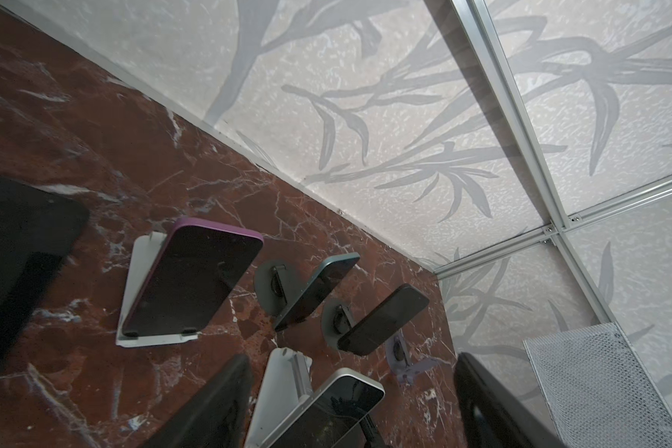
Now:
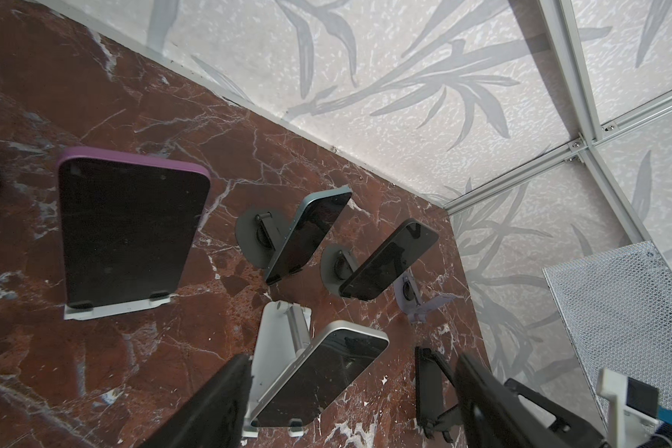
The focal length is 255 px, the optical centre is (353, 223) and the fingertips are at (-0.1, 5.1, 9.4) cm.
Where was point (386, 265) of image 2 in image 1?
[382, 324]
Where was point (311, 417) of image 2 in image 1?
out of view
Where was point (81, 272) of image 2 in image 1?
[143, 305]
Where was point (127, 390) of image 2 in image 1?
[149, 418]
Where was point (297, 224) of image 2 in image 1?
[313, 281]
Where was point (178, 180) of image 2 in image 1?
[243, 243]
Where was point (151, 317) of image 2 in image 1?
[178, 351]
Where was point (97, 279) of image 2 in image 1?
[152, 312]
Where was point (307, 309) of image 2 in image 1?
[308, 358]
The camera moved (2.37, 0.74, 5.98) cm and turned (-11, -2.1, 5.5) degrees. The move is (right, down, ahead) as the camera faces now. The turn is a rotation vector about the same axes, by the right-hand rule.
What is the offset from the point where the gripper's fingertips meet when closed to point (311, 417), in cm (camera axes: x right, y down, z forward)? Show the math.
Match in image 1: out of view, so can't triangulate
Depth ~ 27.0 cm
Right of the camera ~ -4.4 cm
Down from the camera ~ 19.3 cm
Offset = (right, down, depth) - fingertips = (-4.4, 19.3, 27.0) - (-0.1, 5.1, 9.4) = (-4.3, 14.2, 17.6) cm
Would the fingertips close on that exact spot? no
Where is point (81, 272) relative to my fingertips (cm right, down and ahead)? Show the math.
Match in image 1: (143, 305)
Lens distortion: small
With the camera's turn undone = (143, 305) rotated by (11, 2.1, -5.5) degrees = (173, 270)
Shift in x = 173 - 81 = 92 px
Pixels from centre = 173 - 353 = -180 px
Depth = (focal length * move right - pixels from centre * move ahead) / shift = (255 * 2.37 - (-180) * 5.98) / 92 = (604.35 - (-1076.4)) / 92 = 1680.75 / 92 = 18.3 cm
Right of the camera ~ -19.6 cm
Down from the camera ~ 3.3 cm
Offset = (right, down, depth) - fingertips = (-19.6, 3.3, 18.3) - (-0.1, 5.1, 9.4) = (-19.5, -1.8, 8.9) cm
Would the fingertips close on that exact spot? no
